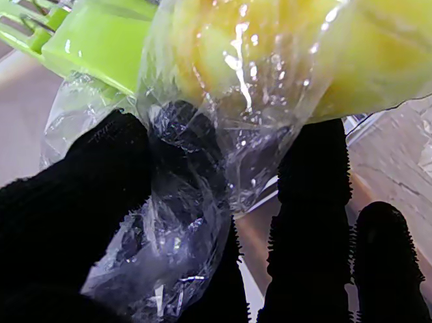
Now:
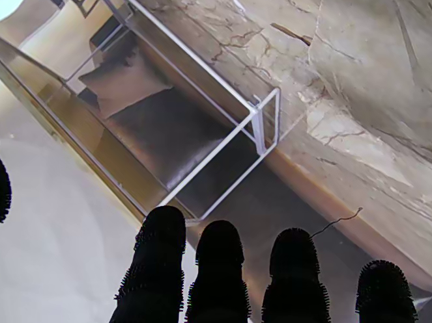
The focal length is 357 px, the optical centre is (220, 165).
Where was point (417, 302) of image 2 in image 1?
out of view
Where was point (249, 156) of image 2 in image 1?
hidden
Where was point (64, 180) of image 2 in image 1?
hidden
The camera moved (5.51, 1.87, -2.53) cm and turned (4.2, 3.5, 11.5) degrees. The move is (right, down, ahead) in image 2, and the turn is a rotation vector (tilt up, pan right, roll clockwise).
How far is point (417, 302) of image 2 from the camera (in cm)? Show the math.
Same point in image 1: out of view, so can't triangulate
Depth ≈ 46.4 cm
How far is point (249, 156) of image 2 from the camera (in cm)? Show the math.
Same point in image 1: hidden, so can't triangulate
Depth ≈ 59.3 cm
